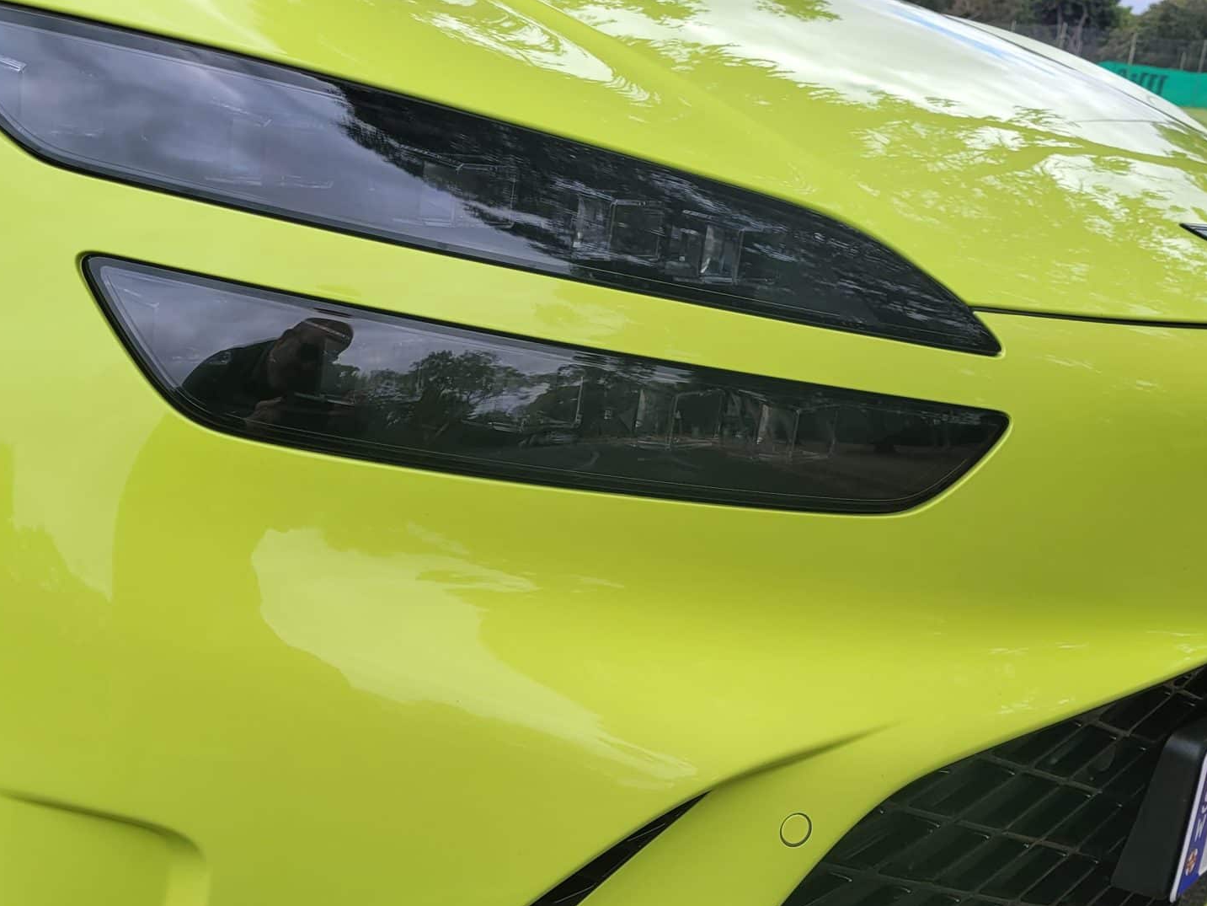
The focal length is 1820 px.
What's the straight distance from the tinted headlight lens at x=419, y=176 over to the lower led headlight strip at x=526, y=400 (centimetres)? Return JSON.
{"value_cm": 13}

